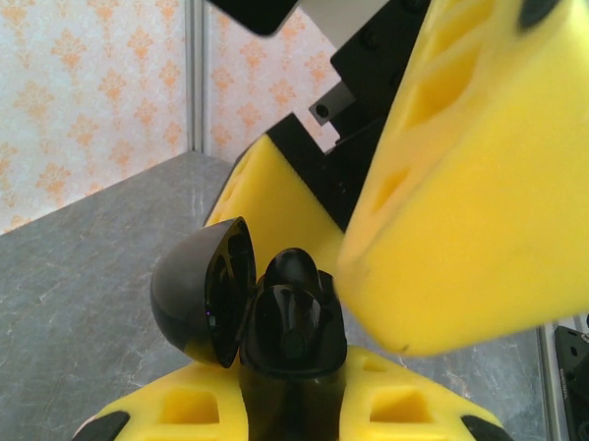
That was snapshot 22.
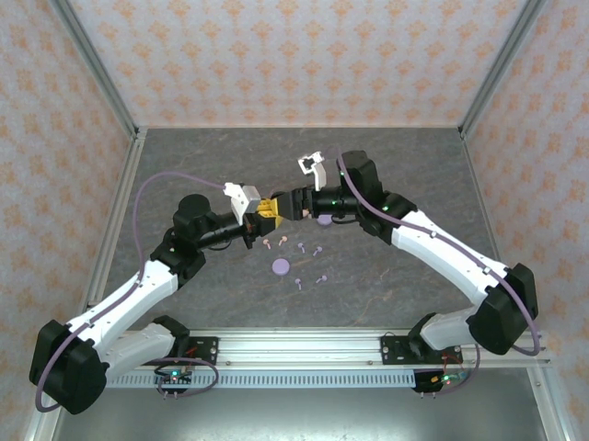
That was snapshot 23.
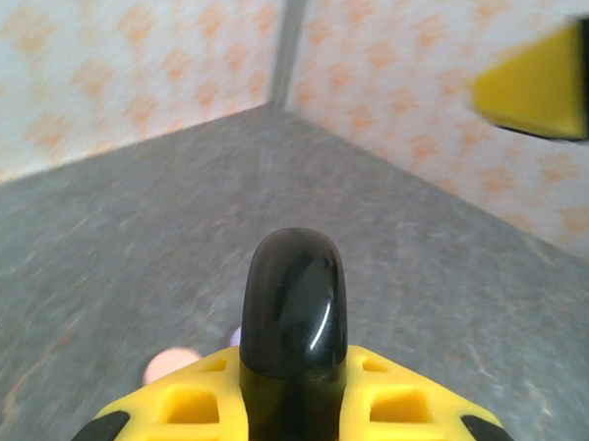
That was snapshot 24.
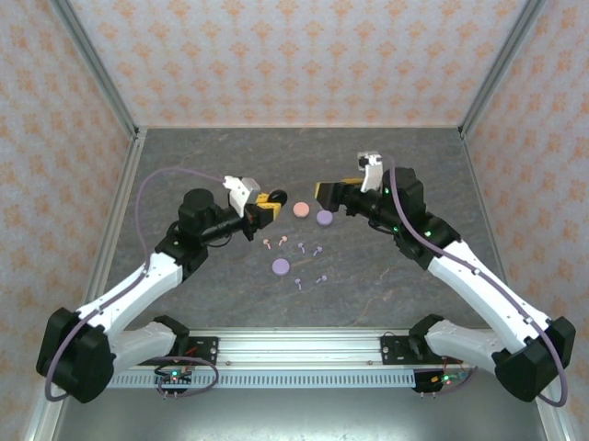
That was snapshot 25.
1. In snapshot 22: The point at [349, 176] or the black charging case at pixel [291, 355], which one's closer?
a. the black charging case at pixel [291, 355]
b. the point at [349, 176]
a. the black charging case at pixel [291, 355]
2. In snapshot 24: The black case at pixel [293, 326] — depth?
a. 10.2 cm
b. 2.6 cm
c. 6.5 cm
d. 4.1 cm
c. 6.5 cm
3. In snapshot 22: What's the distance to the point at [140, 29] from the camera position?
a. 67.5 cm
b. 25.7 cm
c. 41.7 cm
a. 67.5 cm
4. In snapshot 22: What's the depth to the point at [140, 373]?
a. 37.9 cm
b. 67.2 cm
a. 37.9 cm
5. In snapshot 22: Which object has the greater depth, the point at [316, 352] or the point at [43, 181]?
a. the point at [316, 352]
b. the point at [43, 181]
b. the point at [43, 181]
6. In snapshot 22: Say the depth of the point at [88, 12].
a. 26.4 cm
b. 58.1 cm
b. 58.1 cm
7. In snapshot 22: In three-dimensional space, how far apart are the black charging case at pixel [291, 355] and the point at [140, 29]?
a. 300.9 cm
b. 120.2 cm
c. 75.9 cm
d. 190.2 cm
c. 75.9 cm
